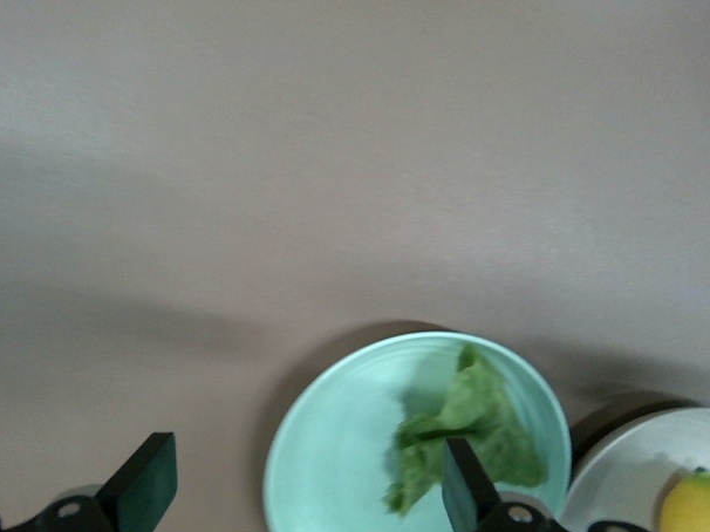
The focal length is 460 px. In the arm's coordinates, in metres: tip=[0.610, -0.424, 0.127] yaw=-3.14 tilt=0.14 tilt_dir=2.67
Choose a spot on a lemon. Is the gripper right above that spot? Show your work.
Lemon: pixel (685, 516)
Where the gripper would land: (298, 355)
Gap right in the picture ≈ 0.248 m
Gap up in the picture ≈ -0.112 m
Picture right, in the arm's axes = (cos(yaw), sin(yaw)) = (cos(-3.14), sin(-3.14)) = (-1.000, -0.002)
Picture up, in the arm's axes = (-sin(yaw), cos(yaw)) = (0.002, -1.000)
Move = gap right × picture right + gap up × picture up = 0.248 × (-1.000, -0.002) + (-0.112) × (0.002, -1.000) = (-0.248, 0.112) m
New position = tip + move = (0.610, -0.424) + (-0.248, 0.112) = (0.362, -0.312) m
Length of the move = √((-0.248)² + 0.112²) = 0.272 m
Lined up (within 0.02 m)? 0.272 ≥ 0.02, so no
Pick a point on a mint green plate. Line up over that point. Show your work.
Mint green plate: pixel (325, 470)
Where the gripper would land: (298, 355)
Gap right in the picture ≈ 0.014 m
Gap up in the picture ≈ -0.074 m
Picture right, in the arm's axes = (cos(yaw), sin(yaw)) = (cos(-3.14), sin(-3.14)) = (-1.000, -0.002)
Picture up, in the arm's axes = (-sin(yaw), cos(yaw)) = (0.002, -1.000)
Move = gap right × picture right + gap up × picture up = 0.014 × (-1.000, -0.002) + (-0.074) × (0.002, -1.000) = (-0.014, 0.074) m
New position = tip + move = (0.610, -0.424) + (-0.014, 0.074) = (0.596, -0.350) m
Length of the move = √((-0.014)² + 0.074²) = 0.075 m
Lined up to begin with (within 0.02 m)? 0.075 ≥ 0.02, so no
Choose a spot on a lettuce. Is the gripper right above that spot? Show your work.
Lettuce: pixel (464, 428)
Where the gripper would land: (298, 355)
Gap right in the picture ≈ 0.102 m
Gap up in the picture ≈ -0.047 m
Picture right, in the arm's axes = (cos(yaw), sin(yaw)) = (cos(-3.14), sin(-3.14)) = (-1.000, -0.002)
Picture up, in the arm's axes = (-sin(yaw), cos(yaw)) = (0.002, -1.000)
Move = gap right × picture right + gap up × picture up = 0.102 × (-1.000, -0.002) + (-0.047) × (0.002, -1.000) = (-0.102, 0.047) m
New position = tip + move = (0.610, -0.424) + (-0.102, 0.047) = (0.508, -0.377) m
Length of the move = √((-0.102)² + 0.047²) = 0.112 m
Lined up (within 0.02 m)? 0.112 ≥ 0.02, so no
